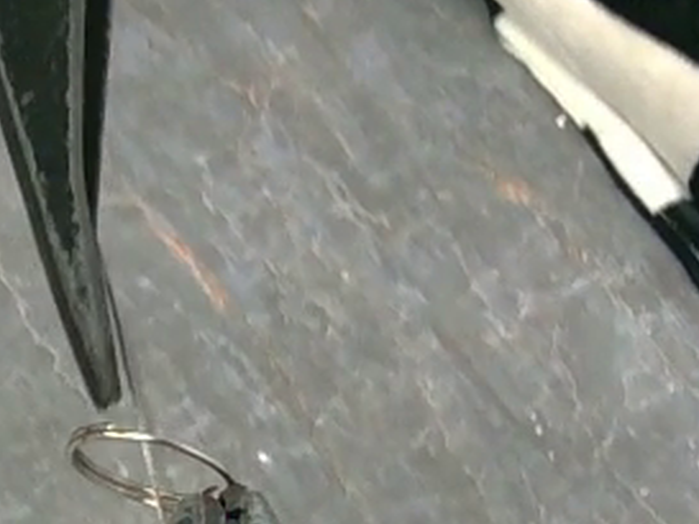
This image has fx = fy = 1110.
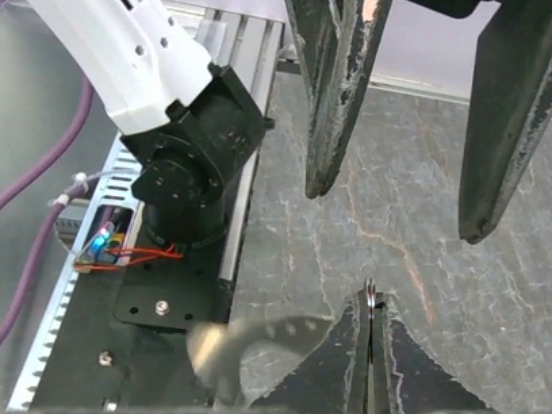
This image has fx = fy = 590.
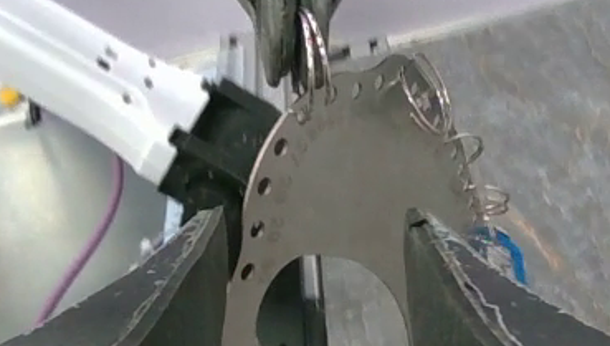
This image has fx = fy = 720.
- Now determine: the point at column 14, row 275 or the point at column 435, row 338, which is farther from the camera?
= point at column 14, row 275
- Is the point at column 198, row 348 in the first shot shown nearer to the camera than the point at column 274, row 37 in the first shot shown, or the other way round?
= point at column 198, row 348 in the first shot shown
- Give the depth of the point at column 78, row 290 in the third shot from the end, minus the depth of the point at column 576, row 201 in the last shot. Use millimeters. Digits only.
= -363
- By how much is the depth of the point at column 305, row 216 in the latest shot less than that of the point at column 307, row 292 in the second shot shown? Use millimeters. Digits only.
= 321
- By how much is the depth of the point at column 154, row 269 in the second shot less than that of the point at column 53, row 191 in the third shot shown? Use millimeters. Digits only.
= 204
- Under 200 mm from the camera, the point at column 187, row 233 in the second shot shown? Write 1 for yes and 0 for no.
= 0
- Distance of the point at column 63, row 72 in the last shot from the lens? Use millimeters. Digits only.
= 434
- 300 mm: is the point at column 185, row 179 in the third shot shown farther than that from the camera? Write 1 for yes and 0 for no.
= 1
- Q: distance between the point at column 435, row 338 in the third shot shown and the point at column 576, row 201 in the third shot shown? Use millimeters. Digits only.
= 456
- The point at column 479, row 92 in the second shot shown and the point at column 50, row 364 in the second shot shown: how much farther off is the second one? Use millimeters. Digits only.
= 271
